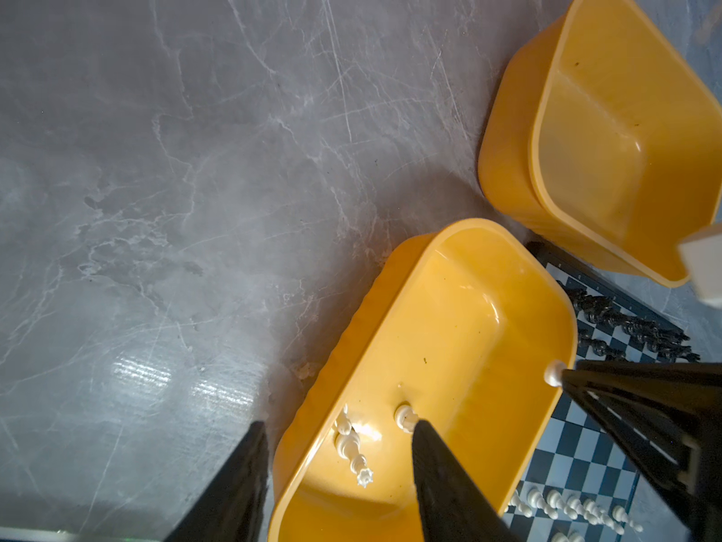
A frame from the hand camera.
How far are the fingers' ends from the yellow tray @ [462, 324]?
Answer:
21.1 centimeters
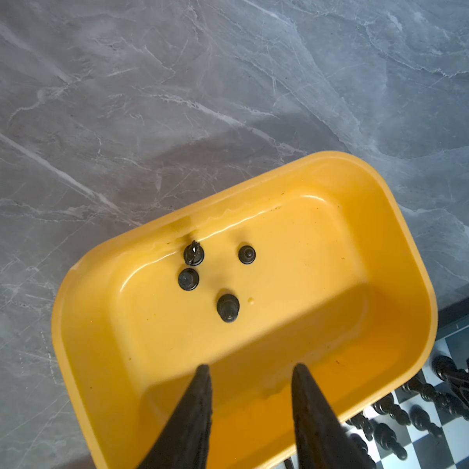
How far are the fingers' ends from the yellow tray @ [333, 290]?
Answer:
17.1 centimeters
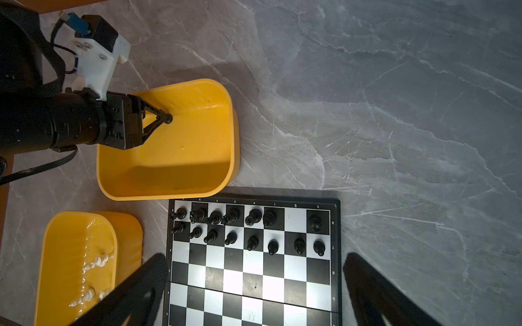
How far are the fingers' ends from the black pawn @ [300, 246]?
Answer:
19.0 centimeters
